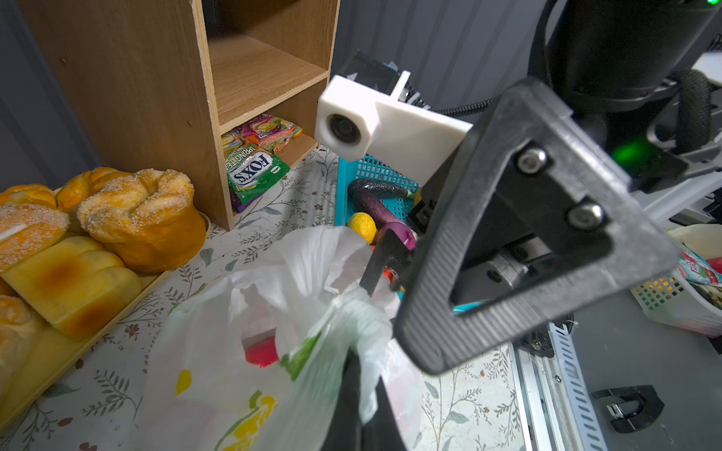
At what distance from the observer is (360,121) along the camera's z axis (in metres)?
0.128

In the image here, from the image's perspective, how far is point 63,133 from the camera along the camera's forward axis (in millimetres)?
374

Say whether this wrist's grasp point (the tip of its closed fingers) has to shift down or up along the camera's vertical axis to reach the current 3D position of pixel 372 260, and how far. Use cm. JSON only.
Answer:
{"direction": "up", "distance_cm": 3.0}

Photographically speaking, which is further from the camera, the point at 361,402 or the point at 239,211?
the point at 239,211

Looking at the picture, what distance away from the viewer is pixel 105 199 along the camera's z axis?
1.018 ft

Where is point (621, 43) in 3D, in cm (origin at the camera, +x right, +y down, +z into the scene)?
(11.3, -7.4, 11.0)

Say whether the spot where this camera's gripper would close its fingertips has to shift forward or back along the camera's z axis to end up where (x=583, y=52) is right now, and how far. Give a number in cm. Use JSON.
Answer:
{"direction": "forward", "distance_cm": 2.6}

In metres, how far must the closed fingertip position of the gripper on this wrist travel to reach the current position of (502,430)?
0.364

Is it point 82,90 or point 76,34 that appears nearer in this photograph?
point 76,34

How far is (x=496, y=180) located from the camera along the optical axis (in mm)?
74

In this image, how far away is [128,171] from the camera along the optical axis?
1.384ft

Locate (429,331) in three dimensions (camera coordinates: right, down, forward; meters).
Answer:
(0.017, 0.025, 0.063)

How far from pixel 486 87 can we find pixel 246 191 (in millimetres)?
530

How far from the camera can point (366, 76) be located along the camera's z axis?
133 mm

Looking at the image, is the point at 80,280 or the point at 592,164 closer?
the point at 592,164

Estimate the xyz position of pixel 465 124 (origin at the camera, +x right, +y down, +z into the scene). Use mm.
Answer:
(50, -45, 122)

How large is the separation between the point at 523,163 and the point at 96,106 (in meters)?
0.519

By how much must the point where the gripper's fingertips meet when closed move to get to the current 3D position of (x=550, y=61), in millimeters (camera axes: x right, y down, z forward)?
(102, -134, 42)

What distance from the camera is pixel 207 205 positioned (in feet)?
1.300

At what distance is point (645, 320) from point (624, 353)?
0.466ft

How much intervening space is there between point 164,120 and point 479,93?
0.583 metres

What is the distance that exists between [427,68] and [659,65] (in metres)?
0.512

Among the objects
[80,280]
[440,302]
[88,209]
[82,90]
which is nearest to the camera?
[440,302]

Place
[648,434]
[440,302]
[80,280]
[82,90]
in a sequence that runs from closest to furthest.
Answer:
[440,302], [80,280], [82,90], [648,434]

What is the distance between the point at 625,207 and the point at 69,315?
0.424 m

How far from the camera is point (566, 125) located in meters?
0.077

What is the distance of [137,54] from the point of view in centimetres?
27.3
